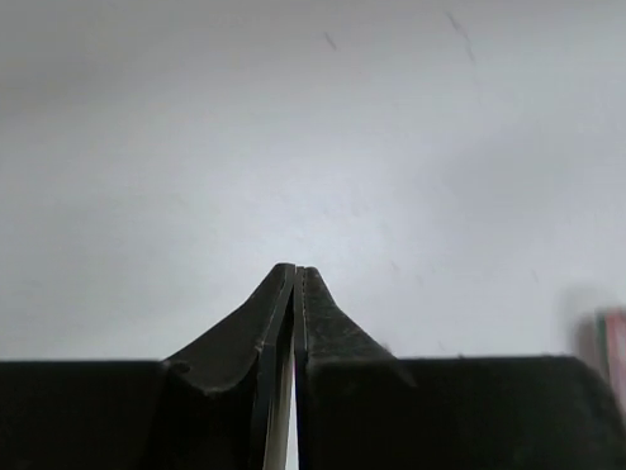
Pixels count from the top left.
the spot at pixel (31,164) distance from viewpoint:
29.8 cm
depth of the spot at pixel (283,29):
34.9 cm
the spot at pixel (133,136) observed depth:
31.3 cm
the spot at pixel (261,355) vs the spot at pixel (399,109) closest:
the spot at pixel (261,355)
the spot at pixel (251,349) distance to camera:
8.5 cm
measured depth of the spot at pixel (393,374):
3.4 cm
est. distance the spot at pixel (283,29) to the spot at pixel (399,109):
10.1 cm
